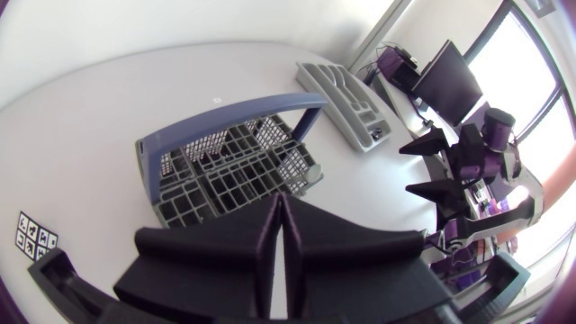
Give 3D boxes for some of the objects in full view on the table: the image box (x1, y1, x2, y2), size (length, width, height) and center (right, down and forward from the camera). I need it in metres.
1. gray dishwasher cutlery basket: [136, 94, 326, 228], [0.220, 0.120, 0.217], [-0.067, 0.006, 0.252] m

